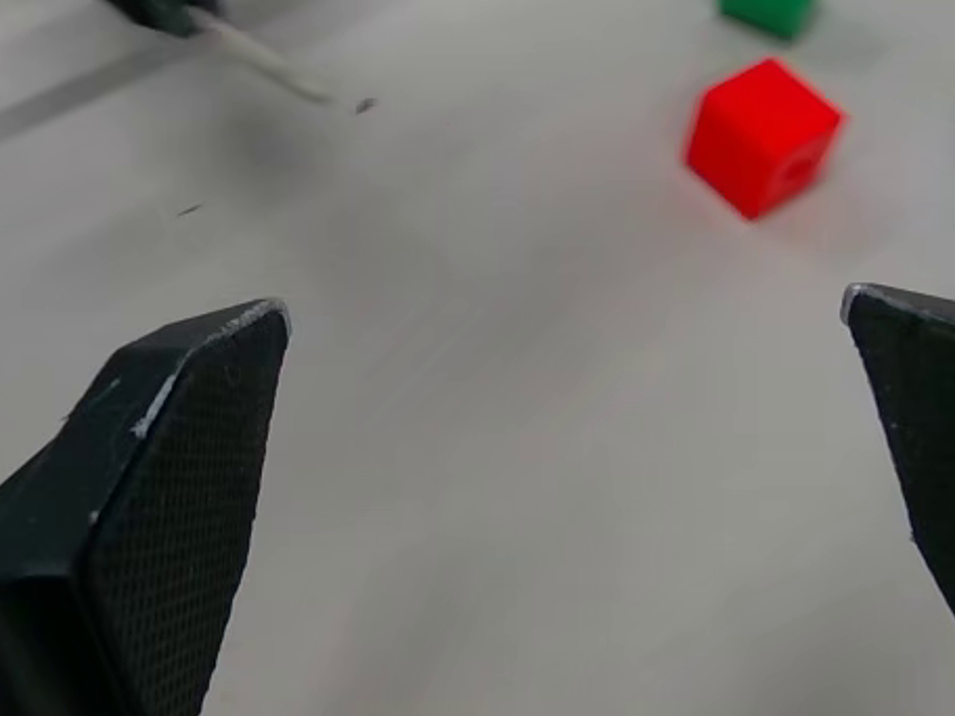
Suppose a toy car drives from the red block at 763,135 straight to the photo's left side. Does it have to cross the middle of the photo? yes
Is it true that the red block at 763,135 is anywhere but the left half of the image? yes
